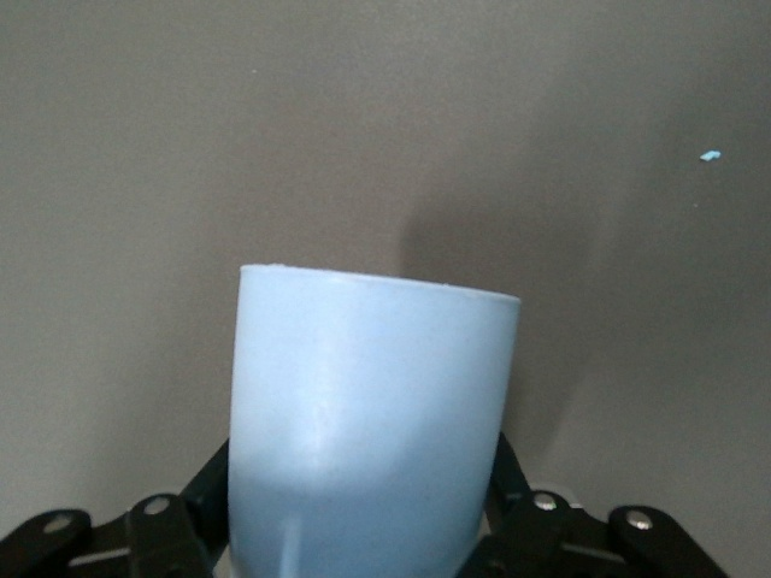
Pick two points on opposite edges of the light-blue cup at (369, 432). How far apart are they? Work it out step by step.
Real size ≈ 6.9 cm
Endpoints: (231, 418), (495, 445)
Size in the image = √((495 − 231)² + (445 − 418)²) = 265 px
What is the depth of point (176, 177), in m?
0.226
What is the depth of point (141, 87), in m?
0.226
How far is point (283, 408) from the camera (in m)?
0.107
